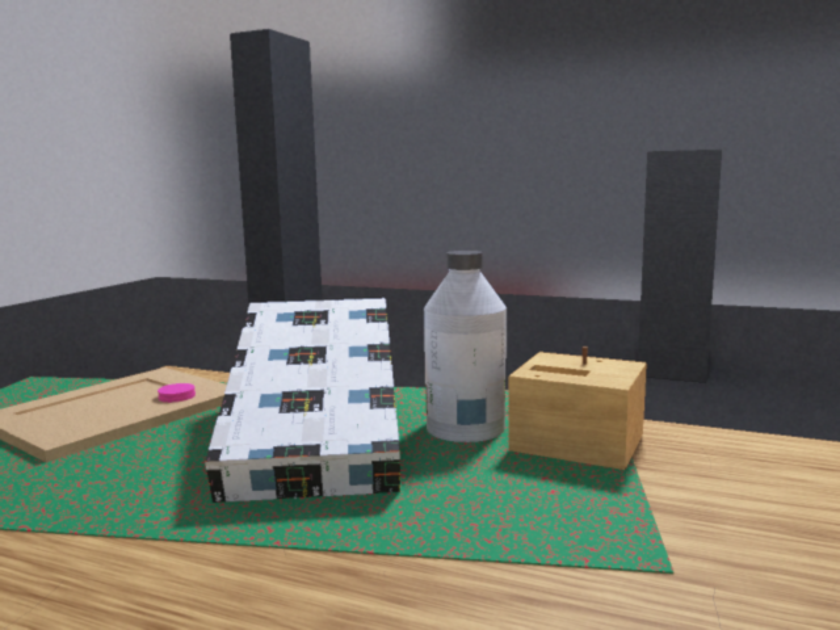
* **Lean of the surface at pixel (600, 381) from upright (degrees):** 88
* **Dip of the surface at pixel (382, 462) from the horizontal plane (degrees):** 73
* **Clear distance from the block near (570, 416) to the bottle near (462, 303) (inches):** 0.7
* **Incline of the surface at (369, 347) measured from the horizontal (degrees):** 17
